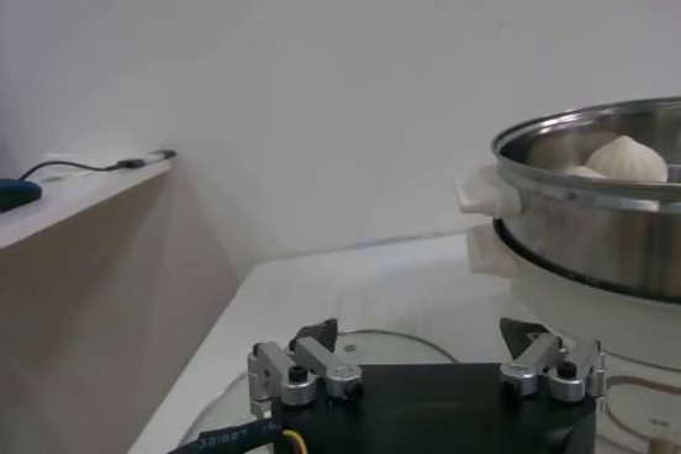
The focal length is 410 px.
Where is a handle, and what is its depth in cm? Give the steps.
Location: (486, 196)
Edges: (456, 199), (513, 188)
Span in pixels = √((513 - 456)² + (199 - 188)²) = 58 px
True span ≈ 4.4 cm
Distance from the camera = focal length · true span / span in pixels = 410 · 4.4 / 58 = 31.1 cm
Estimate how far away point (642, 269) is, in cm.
23.6
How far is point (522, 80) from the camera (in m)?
0.626
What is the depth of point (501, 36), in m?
0.600
